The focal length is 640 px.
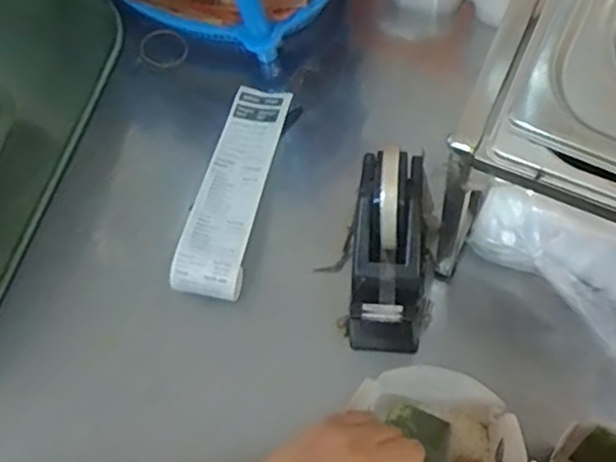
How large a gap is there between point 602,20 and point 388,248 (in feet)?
0.778

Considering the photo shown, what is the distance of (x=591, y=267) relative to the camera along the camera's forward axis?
50.8 centimetres

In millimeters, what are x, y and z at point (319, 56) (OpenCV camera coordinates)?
(15, -202, 746)

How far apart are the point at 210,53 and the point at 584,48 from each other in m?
0.461

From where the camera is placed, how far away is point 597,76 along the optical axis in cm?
34.4

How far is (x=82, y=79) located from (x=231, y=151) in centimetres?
18.1

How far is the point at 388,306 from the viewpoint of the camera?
19.17 inches

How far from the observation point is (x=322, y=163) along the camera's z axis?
2.741 ft

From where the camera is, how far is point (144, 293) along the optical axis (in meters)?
0.647

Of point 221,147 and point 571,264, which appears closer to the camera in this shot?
point 571,264

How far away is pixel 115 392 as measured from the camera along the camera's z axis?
66.0 centimetres

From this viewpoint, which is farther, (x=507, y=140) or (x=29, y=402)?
(x=29, y=402)

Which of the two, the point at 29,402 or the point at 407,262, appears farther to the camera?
the point at 29,402

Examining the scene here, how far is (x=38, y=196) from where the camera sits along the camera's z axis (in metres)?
0.657

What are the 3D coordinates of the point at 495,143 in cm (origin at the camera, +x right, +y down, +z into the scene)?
(10.6, -5.0, 35.1)

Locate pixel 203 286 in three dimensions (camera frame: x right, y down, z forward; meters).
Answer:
(-0.088, 0.047, 0.558)

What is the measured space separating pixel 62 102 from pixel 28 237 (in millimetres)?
138

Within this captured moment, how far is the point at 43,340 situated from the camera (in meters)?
0.622

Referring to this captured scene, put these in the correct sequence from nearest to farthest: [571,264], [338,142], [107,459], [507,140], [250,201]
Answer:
[507,140] → [571,264] → [250,201] → [107,459] → [338,142]

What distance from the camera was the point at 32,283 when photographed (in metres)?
0.631

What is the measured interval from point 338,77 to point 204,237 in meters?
0.345

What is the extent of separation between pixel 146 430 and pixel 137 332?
0.106m

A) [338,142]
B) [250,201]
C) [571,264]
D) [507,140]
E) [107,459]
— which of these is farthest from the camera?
[338,142]
